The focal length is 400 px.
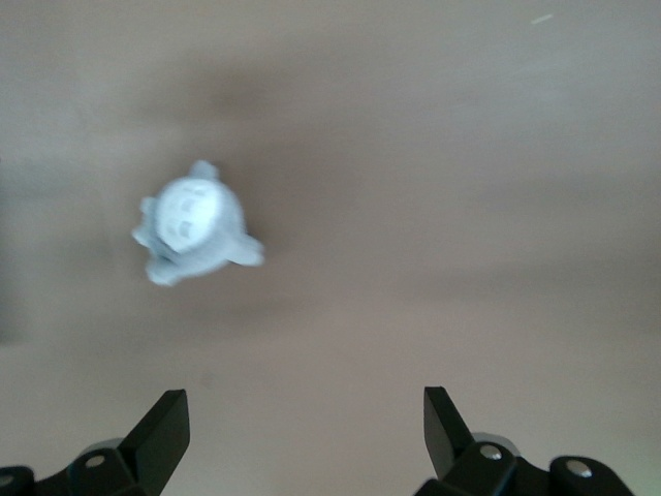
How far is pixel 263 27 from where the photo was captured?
1.174 feet

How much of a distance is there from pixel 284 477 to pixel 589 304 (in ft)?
1.279

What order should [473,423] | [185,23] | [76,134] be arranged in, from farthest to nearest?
1. [473,423]
2. [76,134]
3. [185,23]

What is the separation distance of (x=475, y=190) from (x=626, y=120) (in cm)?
14.9

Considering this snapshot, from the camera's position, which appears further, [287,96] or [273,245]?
[273,245]

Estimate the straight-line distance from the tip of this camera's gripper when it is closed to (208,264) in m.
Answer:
0.206

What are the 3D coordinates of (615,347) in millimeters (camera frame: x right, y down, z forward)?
(298, 104, 418)

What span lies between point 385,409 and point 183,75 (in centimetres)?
40.0

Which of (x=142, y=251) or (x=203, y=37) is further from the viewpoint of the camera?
(x=142, y=251)

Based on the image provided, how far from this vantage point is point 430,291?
1.346 feet

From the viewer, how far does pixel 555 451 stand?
44.9cm

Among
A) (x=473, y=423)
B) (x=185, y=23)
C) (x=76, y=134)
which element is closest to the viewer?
(x=185, y=23)

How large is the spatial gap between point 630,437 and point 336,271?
14.97 inches

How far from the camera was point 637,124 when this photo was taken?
36.7 cm

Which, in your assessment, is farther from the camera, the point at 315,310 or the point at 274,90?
the point at 315,310

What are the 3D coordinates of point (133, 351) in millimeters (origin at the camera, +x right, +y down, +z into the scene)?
(-219, 112, 436)

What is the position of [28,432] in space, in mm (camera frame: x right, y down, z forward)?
(-357, 214, 465)

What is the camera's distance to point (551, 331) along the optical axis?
1.366 ft

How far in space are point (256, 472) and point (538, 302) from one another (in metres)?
0.371

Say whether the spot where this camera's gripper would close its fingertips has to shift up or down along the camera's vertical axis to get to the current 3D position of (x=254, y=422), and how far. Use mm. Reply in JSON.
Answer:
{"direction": "down", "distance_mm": 136}

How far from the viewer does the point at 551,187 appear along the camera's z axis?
1.255 ft

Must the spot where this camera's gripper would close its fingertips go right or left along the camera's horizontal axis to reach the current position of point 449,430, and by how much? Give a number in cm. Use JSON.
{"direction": "right", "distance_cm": 4.5}

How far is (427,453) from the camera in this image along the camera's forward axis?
1.489 feet

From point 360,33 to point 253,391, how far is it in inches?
14.92

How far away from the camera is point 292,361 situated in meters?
0.432

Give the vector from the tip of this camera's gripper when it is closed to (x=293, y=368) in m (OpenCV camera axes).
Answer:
(-0.032, 0.069, 0.271)

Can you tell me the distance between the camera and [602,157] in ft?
1.230
